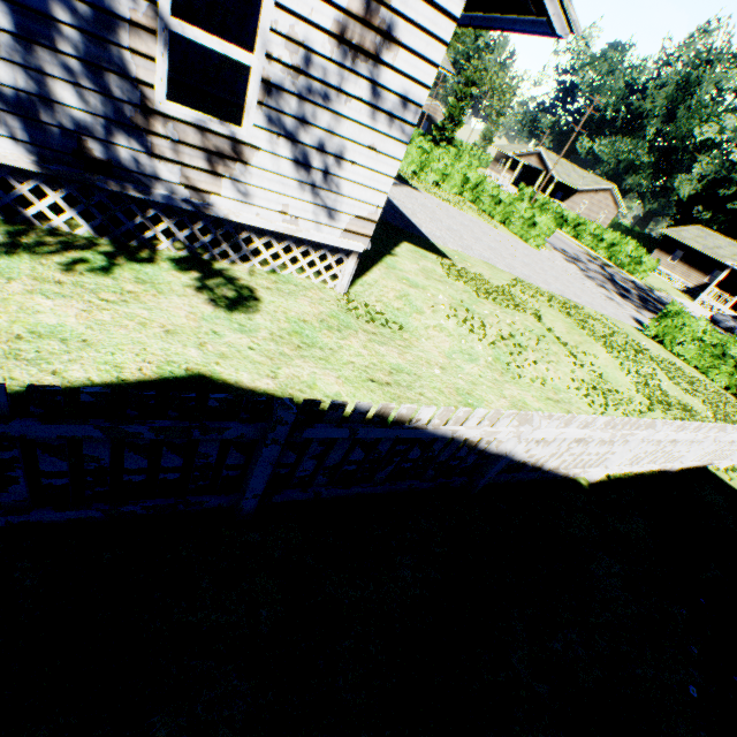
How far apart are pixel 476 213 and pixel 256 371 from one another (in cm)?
2459

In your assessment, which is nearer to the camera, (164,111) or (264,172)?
(164,111)

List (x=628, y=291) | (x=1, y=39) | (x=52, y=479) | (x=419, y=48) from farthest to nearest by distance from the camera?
(x=628, y=291) → (x=419, y=48) → (x=1, y=39) → (x=52, y=479)

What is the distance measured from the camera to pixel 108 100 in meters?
3.97

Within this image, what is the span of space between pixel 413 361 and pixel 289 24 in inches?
173

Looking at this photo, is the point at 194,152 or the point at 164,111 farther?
the point at 194,152

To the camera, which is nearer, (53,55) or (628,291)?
(53,55)

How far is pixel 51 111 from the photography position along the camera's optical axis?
388 cm

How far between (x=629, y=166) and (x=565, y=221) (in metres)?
49.7

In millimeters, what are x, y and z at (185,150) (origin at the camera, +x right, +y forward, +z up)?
(-2219, 4480, 2653)

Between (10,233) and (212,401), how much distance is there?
436 cm

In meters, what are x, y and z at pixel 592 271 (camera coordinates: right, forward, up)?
(17.57, 28.91, 7.63)

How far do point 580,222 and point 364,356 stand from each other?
45.9 metres

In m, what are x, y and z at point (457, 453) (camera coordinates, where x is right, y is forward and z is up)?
(0.85, 3.49, -0.80)

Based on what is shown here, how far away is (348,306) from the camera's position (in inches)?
250

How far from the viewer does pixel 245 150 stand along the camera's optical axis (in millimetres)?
4684

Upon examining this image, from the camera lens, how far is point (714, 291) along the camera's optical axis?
39.5 metres

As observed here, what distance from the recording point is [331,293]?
643cm

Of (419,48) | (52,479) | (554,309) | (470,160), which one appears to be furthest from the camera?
(470,160)

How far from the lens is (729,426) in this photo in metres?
5.91

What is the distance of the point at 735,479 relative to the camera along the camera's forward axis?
7.66 metres

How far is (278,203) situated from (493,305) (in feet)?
18.1

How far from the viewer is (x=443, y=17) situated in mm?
4426
